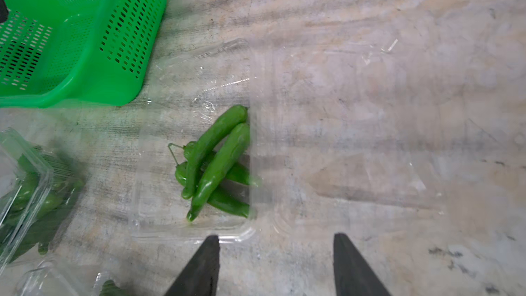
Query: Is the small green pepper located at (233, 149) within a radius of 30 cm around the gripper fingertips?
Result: yes
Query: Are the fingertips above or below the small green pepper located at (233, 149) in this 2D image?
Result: below
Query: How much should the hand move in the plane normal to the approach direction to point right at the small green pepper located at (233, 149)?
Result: 4.2 cm to the left, then 3.9 cm down
